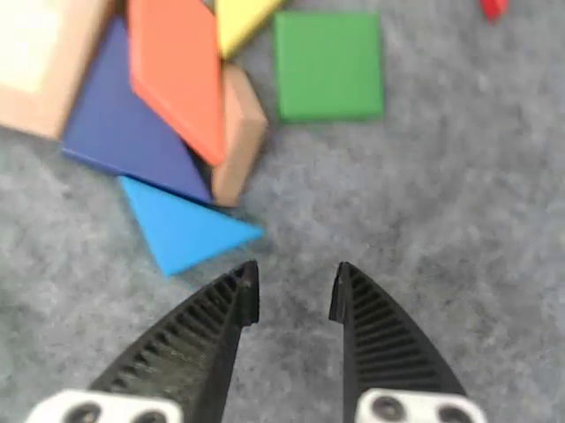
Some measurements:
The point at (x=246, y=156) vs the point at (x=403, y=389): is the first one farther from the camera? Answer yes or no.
yes

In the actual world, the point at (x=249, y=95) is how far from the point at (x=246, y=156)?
Straight line: 1.9 cm.

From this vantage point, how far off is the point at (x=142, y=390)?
Looks like 7.9 cm.

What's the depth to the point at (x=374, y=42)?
I'd estimate 13.5 cm.

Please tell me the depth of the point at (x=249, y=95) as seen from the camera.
I'd say 12.4 cm.

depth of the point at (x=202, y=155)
It's 13.1 cm away.

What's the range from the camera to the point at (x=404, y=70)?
I'd estimate 14.2 cm.

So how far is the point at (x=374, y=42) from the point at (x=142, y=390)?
Approximately 12.2 cm.

